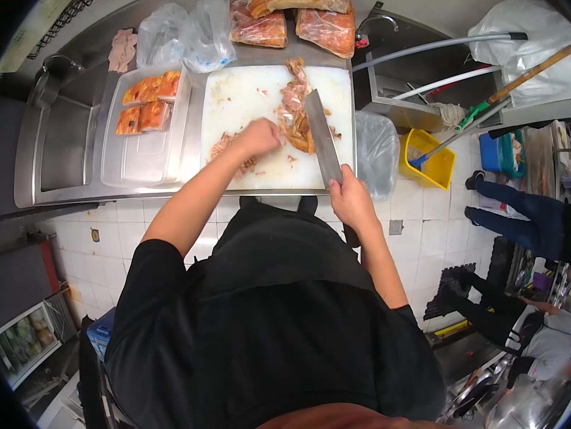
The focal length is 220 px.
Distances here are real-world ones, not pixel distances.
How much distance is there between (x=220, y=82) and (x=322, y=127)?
329 millimetres

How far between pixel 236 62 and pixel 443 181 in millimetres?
1336

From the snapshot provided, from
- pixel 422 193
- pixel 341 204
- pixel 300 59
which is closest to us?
pixel 341 204

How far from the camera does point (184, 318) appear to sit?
172mm

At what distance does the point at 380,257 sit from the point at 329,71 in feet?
1.59

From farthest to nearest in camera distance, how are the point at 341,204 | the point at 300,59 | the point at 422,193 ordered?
the point at 422,193
the point at 300,59
the point at 341,204

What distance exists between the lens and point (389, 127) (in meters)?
0.89

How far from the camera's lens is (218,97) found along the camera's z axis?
19.74 inches

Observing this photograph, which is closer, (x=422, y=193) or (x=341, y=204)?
(x=341, y=204)

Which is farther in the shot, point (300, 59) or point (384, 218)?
point (384, 218)

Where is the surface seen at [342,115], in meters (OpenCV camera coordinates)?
(0.144, -0.255, 0.512)

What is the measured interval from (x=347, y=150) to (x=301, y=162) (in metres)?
0.12

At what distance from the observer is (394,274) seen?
37.4cm

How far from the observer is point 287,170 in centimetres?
53.0

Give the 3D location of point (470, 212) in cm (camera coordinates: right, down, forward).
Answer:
(168.7, -2.2, 148.2)

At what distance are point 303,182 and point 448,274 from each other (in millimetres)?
1915

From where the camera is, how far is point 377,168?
0.99 metres

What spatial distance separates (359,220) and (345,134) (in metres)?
0.27

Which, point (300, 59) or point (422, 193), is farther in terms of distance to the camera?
point (422, 193)

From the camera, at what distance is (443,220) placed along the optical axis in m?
1.49

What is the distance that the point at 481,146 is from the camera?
1490 mm

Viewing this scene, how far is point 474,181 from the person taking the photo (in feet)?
4.51

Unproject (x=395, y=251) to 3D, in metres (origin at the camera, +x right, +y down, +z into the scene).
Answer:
(0.837, 0.284, 1.517)
